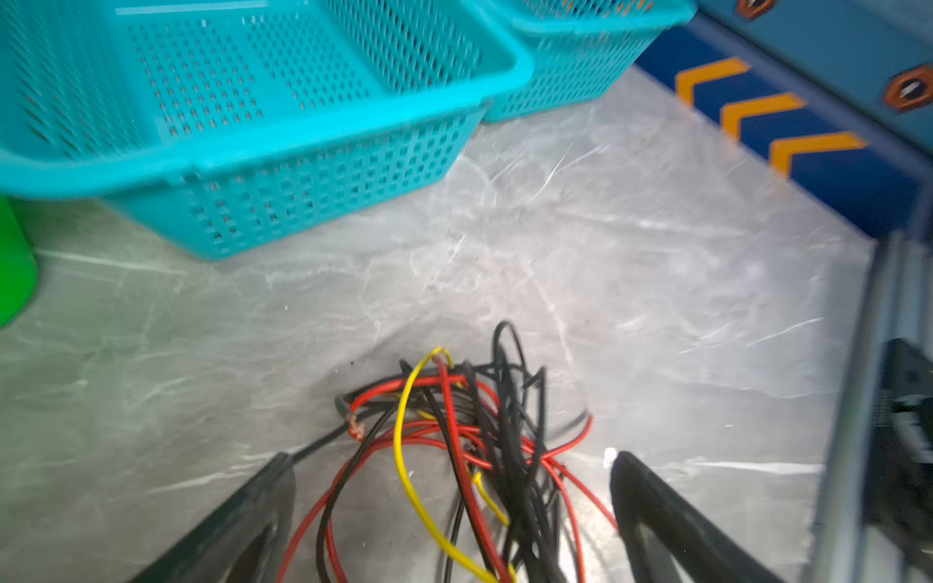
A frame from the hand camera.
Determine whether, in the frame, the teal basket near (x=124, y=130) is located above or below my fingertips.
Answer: In the frame, the teal basket near (x=124, y=130) is above the fingertips.
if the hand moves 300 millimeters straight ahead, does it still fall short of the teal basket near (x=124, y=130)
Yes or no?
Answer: no
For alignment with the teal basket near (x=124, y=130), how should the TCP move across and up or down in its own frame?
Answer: Go 218 millimeters to the left and 77 millimeters up.
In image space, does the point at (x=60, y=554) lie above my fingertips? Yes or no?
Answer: No.
